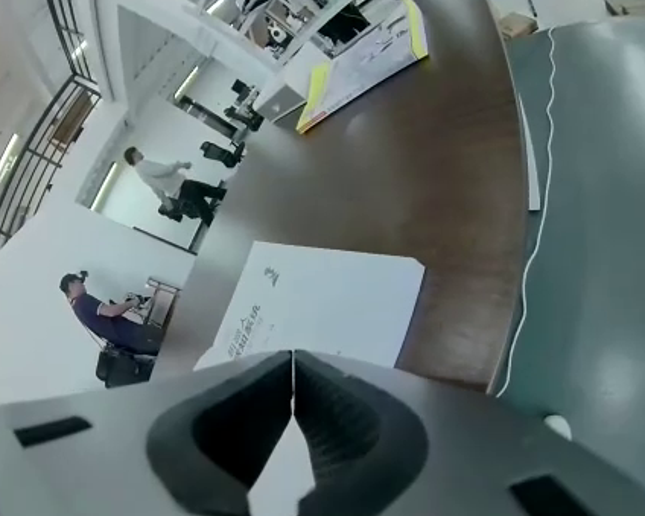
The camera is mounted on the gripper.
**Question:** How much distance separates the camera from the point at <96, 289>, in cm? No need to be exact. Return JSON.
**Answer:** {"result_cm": 170}

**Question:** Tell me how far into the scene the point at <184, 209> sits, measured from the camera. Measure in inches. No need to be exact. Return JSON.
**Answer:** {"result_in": 156}

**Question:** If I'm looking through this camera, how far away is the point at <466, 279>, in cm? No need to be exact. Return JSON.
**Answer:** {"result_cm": 13}

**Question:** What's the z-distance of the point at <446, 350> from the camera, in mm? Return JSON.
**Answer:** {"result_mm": 125}

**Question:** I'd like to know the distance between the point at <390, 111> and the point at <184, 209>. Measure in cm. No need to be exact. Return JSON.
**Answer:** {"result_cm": 473}

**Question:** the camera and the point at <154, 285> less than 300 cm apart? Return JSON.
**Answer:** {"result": true}

